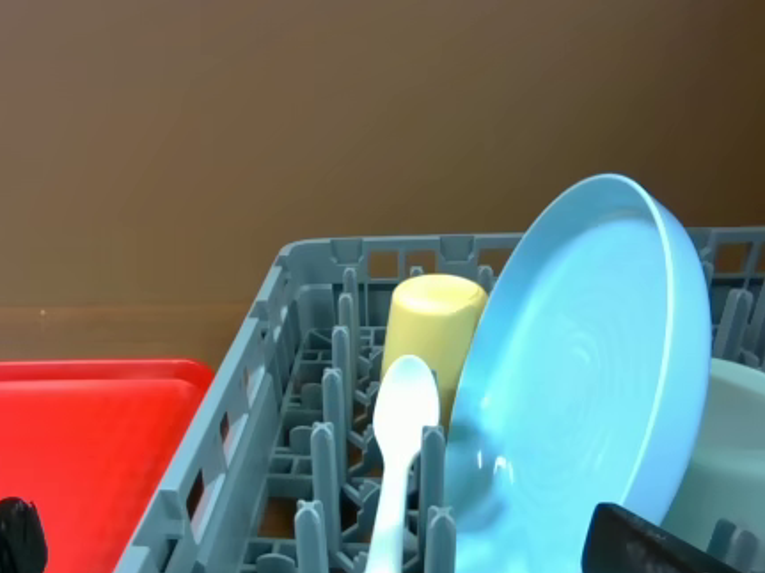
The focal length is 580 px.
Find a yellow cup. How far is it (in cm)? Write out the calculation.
Location: (439, 300)
Opposite edges: (387, 333), (466, 357)
Apparent size = sqrt((466 - 387)^2 + (357 - 333)^2) = 83 px
Actual size: about 4.6 cm
Depth = focal length * actual size / apparent size = 580 * 4.6 / 83 = 32.1 cm
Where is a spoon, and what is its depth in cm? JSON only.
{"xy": [407, 410], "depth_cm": 28.3}
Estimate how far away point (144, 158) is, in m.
0.594
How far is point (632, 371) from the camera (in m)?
0.212
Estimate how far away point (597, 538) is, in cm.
9.0
